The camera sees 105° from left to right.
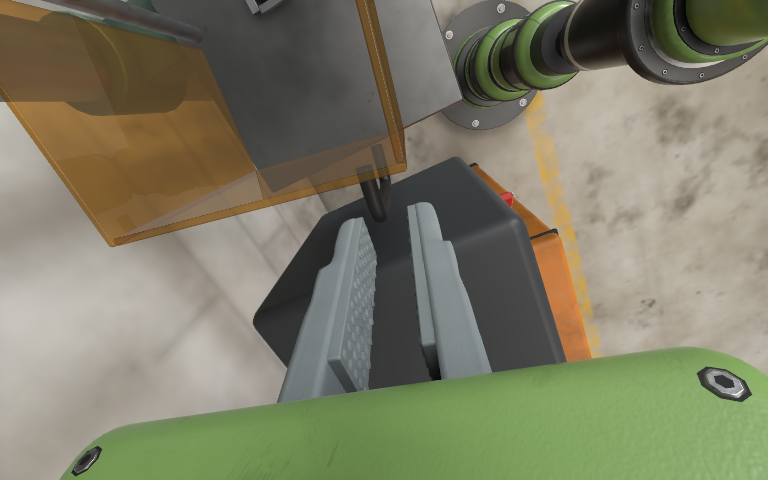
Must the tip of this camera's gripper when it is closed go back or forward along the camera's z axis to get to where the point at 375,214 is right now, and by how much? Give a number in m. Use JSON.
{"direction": "forward", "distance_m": 0.032}

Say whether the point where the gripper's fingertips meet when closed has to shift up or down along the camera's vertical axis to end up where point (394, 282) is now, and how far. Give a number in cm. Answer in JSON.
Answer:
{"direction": "down", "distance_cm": 3.9}

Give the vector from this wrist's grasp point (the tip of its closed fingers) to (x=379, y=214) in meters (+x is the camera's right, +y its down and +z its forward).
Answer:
(-0.006, -0.003, 0.033)

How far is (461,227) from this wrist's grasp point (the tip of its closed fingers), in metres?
0.063

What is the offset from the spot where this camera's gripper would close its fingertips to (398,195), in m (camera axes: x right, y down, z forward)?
(0.012, -0.035, 0.172)

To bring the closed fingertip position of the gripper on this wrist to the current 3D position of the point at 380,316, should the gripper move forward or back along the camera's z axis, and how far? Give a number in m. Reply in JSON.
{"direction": "forward", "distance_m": 0.056}

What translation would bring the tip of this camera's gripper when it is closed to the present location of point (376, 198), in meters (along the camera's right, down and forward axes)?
(-0.008, -0.012, 0.028)

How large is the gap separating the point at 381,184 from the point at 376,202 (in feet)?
0.262

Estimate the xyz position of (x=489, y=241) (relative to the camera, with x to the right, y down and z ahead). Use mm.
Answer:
(62, 1, 175)

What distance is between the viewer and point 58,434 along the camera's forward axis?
14.02 inches

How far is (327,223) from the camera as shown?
350 mm

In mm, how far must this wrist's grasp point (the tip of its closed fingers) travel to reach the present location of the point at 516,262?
87

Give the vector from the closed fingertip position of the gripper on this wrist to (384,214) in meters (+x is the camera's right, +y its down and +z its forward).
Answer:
(-0.003, -0.004, 0.036)

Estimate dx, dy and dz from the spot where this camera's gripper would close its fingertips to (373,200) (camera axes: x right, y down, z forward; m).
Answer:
(-0.009, -0.011, 0.027)

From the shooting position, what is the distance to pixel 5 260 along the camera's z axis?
0.370m

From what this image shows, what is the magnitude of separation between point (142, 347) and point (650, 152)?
1.752 metres

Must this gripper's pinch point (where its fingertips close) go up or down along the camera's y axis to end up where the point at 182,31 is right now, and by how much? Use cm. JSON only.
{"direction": "up", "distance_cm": 15.2}

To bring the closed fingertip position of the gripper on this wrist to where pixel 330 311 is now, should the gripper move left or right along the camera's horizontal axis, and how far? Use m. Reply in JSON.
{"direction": "left", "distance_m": 0.018}

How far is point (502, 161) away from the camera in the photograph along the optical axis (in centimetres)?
128.3
